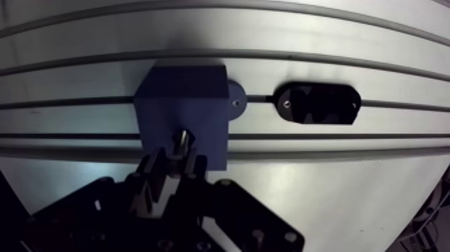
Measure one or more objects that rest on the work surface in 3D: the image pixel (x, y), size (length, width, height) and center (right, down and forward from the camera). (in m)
1. black plastic part: [301, 102], [0.100, 0.041, 0.034], [0.101, -0.025, 0.254] m

